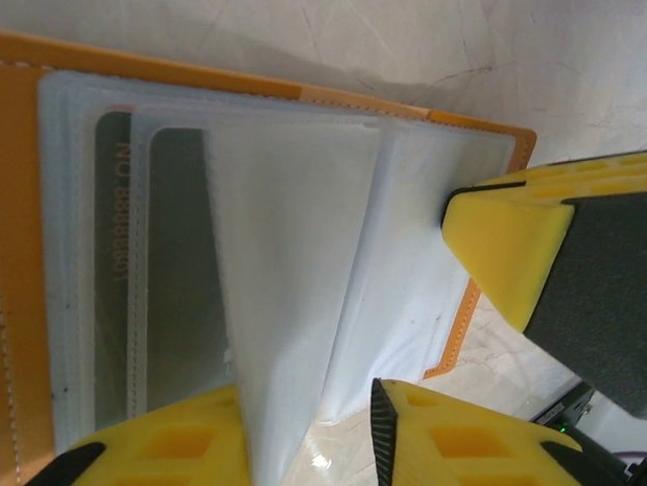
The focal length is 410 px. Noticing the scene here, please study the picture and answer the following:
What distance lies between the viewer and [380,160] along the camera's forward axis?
0.359ft

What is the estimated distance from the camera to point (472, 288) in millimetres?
179

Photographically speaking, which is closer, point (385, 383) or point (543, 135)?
point (385, 383)

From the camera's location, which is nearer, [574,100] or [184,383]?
[184,383]

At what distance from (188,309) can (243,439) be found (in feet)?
0.139

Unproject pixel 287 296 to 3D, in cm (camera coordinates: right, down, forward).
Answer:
(-0.9, 1.4, 10.7)

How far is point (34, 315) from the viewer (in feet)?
0.256

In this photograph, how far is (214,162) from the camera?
0.274ft

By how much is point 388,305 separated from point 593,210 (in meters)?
0.074

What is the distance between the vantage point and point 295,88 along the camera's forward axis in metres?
0.091

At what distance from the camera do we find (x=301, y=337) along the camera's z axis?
11.6 centimetres

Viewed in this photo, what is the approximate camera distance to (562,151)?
18.5cm

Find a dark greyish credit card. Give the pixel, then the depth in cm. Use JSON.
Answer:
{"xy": [117, 307], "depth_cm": 8.8}

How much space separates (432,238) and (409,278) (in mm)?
17

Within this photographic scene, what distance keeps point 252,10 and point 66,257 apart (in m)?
0.061

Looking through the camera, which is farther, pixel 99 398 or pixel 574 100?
pixel 574 100

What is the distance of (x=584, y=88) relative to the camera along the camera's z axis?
0.173 metres

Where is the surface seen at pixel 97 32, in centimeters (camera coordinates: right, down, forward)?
(-3.8, -3.5, 6.8)
